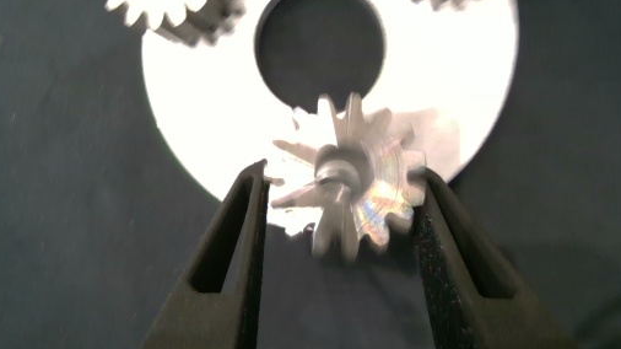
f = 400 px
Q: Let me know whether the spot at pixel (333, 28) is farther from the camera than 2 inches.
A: yes
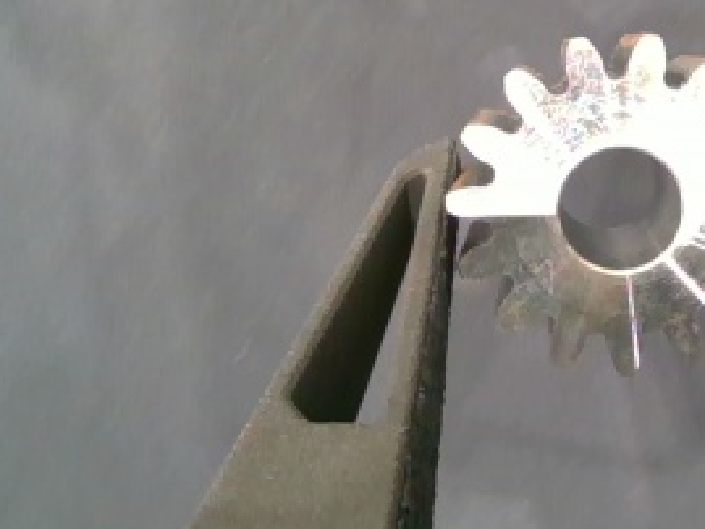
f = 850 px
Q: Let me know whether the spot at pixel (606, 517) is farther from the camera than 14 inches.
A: no
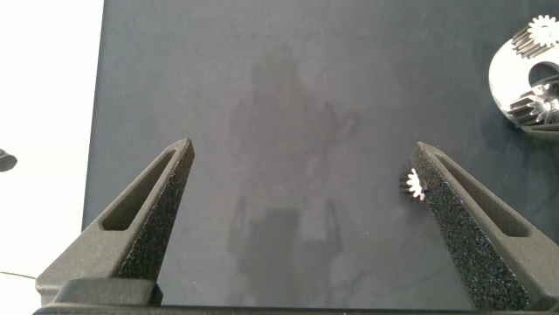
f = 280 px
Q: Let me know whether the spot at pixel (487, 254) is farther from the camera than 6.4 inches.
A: no
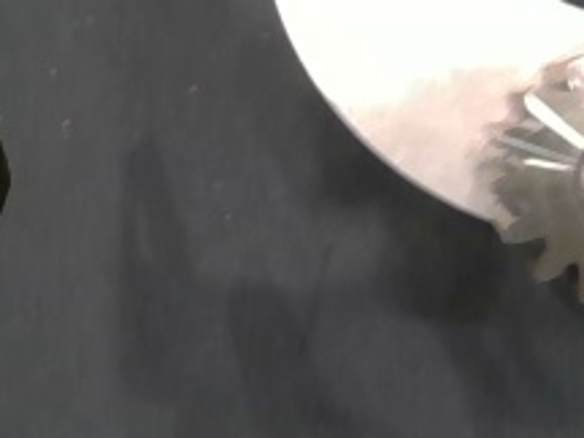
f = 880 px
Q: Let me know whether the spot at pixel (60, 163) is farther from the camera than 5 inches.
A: yes
